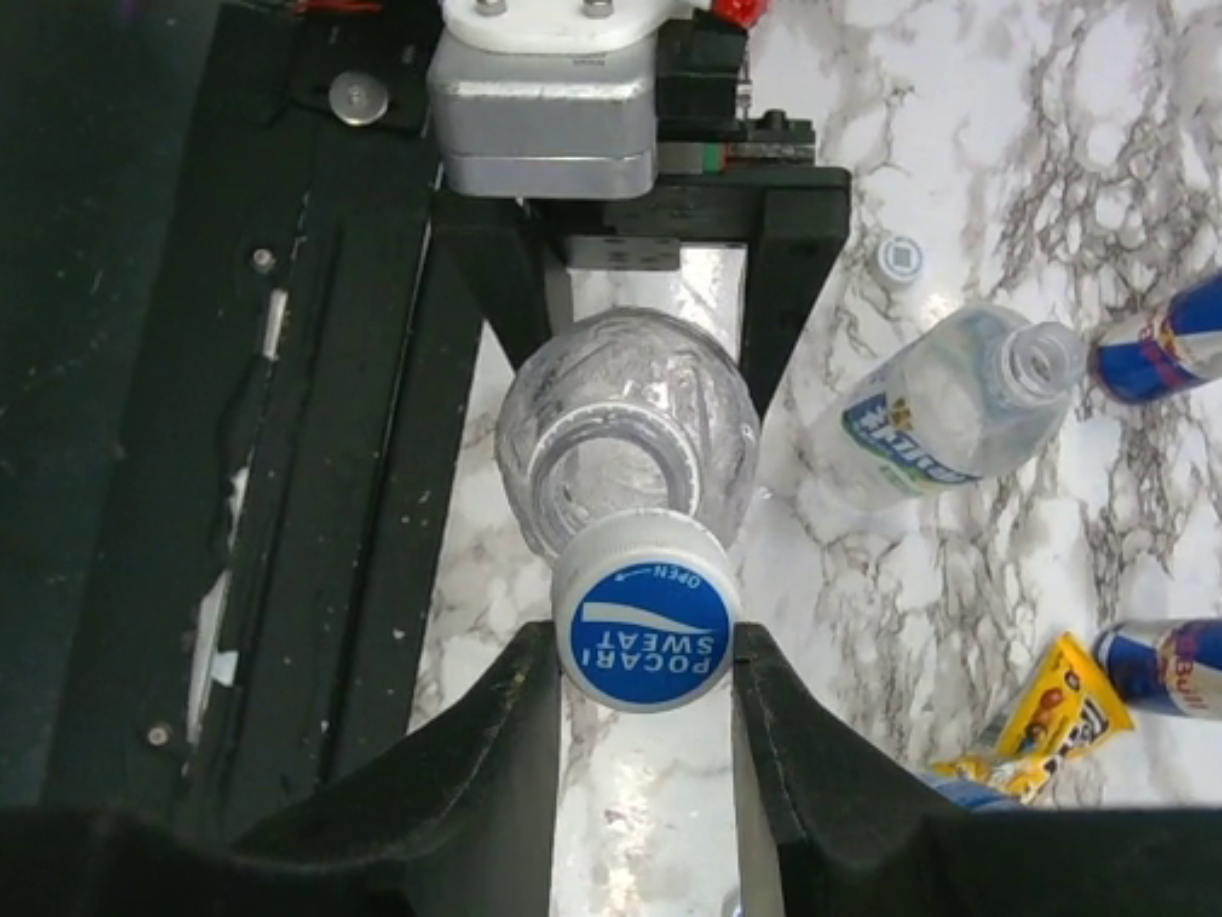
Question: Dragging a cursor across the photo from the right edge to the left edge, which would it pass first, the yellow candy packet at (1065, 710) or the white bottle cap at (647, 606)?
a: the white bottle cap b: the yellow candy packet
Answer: b: the yellow candy packet

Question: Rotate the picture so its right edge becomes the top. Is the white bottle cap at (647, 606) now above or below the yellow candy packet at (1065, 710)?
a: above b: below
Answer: b: below

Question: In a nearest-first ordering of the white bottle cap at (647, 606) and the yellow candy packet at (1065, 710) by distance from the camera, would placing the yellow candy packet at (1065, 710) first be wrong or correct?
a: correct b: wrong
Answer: b: wrong

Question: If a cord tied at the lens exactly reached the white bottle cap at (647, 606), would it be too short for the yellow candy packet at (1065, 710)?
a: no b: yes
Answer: b: yes

